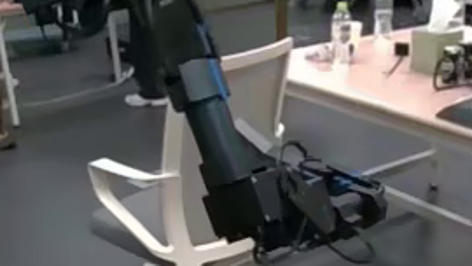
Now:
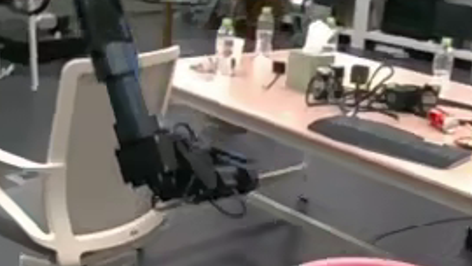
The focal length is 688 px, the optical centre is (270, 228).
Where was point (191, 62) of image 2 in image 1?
[306, 52]
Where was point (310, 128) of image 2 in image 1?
[439, 116]
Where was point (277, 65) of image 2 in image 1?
[399, 47]
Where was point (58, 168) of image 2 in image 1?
[173, 178]
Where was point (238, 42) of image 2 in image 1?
[355, 26]
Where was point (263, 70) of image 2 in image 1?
[383, 54]
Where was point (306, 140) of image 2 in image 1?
[436, 130]
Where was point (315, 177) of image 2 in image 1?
[446, 164]
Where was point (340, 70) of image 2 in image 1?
[470, 47]
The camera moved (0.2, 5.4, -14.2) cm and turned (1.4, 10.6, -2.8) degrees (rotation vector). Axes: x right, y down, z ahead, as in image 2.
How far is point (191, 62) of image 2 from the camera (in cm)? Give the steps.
Match in image 1: (306, 52)
Lens distortion: small
Without the rotation = (306, 52) rotated by (-1.4, -10.6, 2.8) degrees = (187, 68)
Disparity in y = 68 - 62 = 6 px, too small to triangulate
Estimated depth ~ 265.0 cm
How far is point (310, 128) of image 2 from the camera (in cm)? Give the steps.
Match in image 1: (439, 116)
Lens distortion: small
Without the rotation = (439, 116) rotated by (-1.4, -10.6, 2.8) degrees = (313, 141)
Disparity in y = 141 - 128 = 13 px
Pixels from centre = 141 - 228 = -87 px
Depth = (focal length * move down - pixels from centre * move ahead) / disparity = (688 * 5.4 - (-87) * (-14.2)) / 13 = (3715.2 - 1235.4) / 13 = 2479.8 / 13 = 190.8 cm
